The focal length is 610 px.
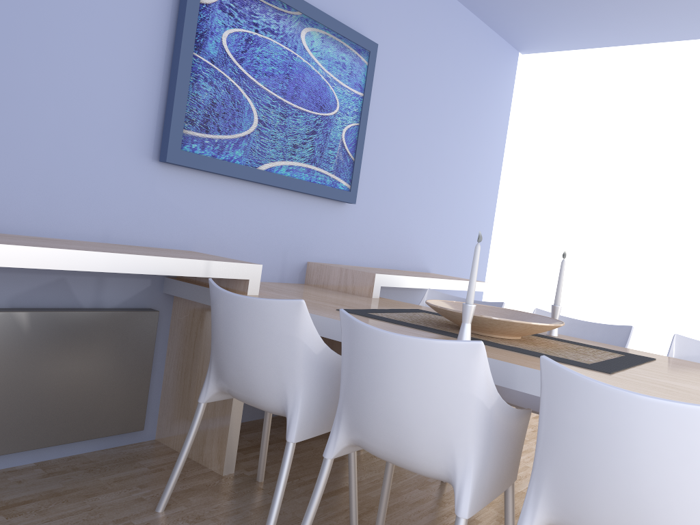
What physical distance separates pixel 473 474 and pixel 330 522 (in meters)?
0.85

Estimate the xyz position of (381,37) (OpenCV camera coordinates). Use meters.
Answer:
(0.18, -1.30, 3.52)

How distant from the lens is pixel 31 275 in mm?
2157

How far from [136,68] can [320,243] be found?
135 cm

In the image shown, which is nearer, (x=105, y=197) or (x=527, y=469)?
(x=105, y=197)

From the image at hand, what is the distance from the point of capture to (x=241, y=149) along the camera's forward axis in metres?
2.74

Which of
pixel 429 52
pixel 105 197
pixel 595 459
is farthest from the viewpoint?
pixel 429 52

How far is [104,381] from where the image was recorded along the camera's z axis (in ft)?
7.69

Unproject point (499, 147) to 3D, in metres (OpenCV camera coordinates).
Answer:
(1.20, -0.92, 4.88)

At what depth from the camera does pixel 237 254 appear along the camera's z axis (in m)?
2.89

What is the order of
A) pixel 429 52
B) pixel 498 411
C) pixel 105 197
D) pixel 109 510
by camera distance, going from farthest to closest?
pixel 429 52, pixel 105 197, pixel 109 510, pixel 498 411

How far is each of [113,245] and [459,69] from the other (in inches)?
113

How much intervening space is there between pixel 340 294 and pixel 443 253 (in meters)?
1.63

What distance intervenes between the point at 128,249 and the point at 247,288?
461 millimetres

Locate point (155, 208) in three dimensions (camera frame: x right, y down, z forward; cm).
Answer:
(-81, -22, 251)

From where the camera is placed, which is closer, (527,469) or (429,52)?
(527,469)

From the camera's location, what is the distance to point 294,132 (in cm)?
298

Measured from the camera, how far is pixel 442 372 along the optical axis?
144cm

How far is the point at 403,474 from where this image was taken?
8.72 feet

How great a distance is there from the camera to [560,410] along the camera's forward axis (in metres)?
1.28

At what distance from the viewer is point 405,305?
2829 millimetres

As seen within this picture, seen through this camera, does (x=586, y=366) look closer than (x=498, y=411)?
No

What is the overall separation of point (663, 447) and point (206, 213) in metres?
2.08
